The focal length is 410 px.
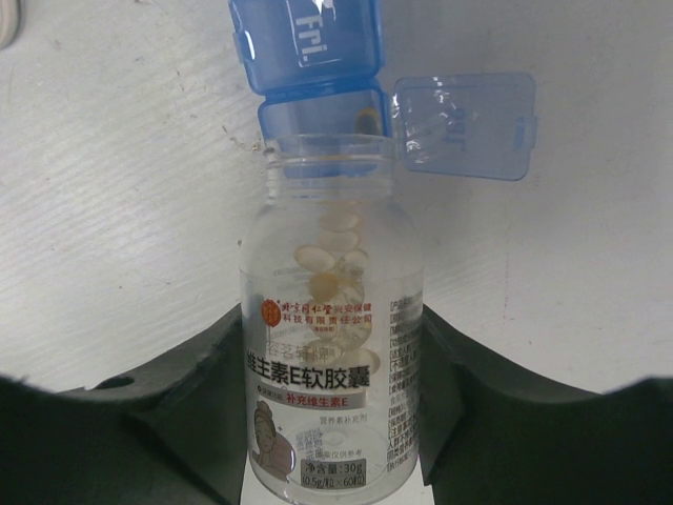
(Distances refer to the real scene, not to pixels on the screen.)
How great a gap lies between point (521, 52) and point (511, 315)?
111 millimetres

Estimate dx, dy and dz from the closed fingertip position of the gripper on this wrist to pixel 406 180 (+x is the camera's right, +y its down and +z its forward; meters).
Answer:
(0.027, -0.046, 0.006)

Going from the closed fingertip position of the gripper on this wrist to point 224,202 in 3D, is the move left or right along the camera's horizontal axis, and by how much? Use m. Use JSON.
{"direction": "left", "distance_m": 0.044}

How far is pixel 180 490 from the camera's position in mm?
74

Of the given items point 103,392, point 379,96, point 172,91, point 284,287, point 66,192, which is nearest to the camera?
point 103,392

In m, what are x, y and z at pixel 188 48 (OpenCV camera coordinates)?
(-0.050, -0.068, 0.134)

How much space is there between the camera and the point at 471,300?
0.18 meters

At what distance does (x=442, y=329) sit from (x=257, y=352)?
0.05 meters

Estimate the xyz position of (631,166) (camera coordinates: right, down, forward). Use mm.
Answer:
(107, -32, 147)

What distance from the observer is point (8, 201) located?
170 mm

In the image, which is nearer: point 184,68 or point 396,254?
point 396,254

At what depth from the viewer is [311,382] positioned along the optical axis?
0.10m

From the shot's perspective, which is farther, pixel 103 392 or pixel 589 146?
pixel 589 146

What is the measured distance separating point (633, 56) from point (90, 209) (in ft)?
0.68

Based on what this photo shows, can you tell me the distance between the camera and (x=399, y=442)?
0.338 ft

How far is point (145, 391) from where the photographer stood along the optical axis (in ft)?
0.21

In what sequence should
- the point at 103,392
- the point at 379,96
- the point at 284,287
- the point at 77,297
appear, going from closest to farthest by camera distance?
1. the point at 103,392
2. the point at 284,287
3. the point at 379,96
4. the point at 77,297

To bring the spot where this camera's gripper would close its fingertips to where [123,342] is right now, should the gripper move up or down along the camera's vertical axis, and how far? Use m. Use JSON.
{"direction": "down", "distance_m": 0.028}

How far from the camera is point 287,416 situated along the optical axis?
9.7 cm

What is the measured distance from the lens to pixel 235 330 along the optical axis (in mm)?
108

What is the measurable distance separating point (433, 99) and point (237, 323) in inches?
3.22

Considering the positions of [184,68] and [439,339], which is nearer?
[439,339]

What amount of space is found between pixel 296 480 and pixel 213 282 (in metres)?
0.11

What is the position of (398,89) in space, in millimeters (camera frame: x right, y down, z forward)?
(17, -47, 116)

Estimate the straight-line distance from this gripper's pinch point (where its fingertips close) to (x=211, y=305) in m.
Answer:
0.07

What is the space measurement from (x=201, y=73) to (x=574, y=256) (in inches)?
6.31

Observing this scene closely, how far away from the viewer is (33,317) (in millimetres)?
205
